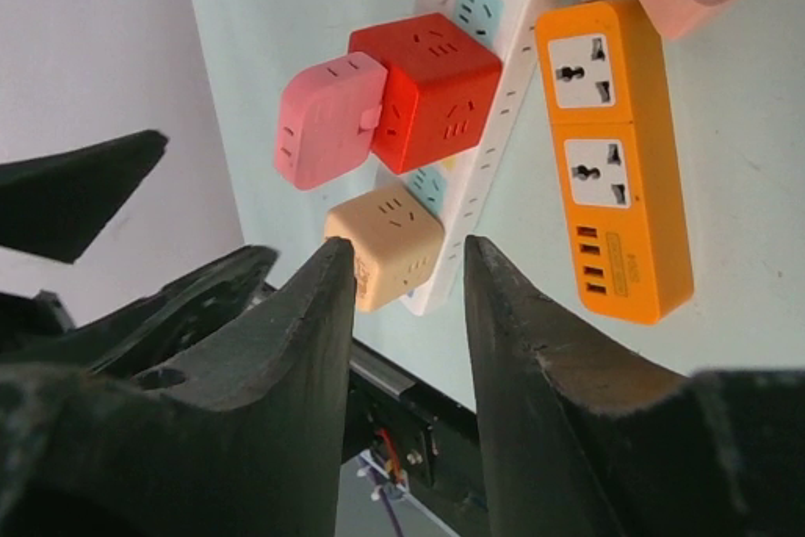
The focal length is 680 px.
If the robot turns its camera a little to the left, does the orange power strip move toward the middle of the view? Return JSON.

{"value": "no"}

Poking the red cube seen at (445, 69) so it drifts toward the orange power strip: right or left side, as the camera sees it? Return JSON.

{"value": "left"}

